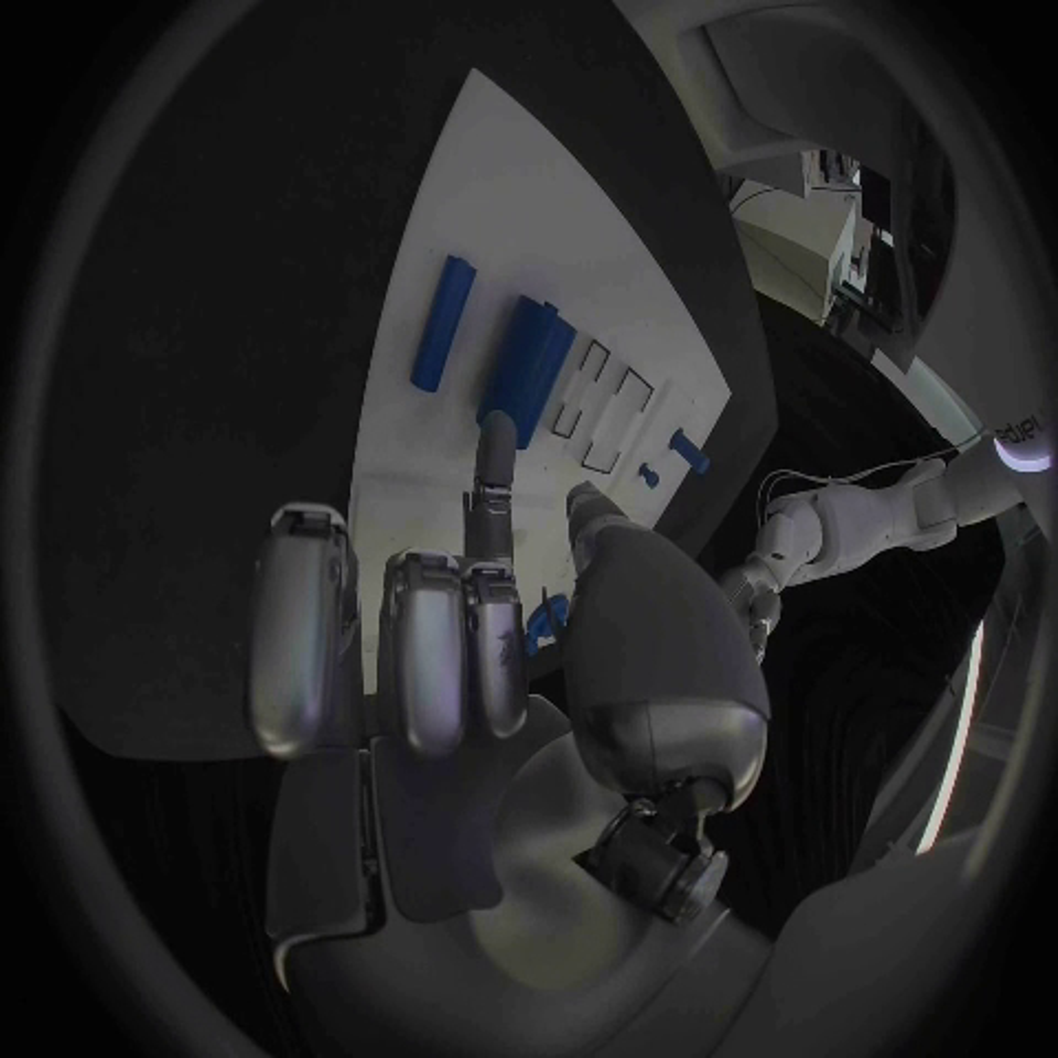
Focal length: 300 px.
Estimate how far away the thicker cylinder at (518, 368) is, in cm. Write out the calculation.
Real span ≈ 3.0 cm
Opposite edges: (494, 358), (551, 383)
Apparent span = √((551 − 494)² + (383 − 358)²) = 62 px
Distance from the camera = focal length × real span ÷ apparent span = 300 × 3.0 ÷ 62 = 14.5 cm
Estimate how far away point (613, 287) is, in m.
0.164
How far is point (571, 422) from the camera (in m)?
0.195
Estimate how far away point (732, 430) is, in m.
0.398
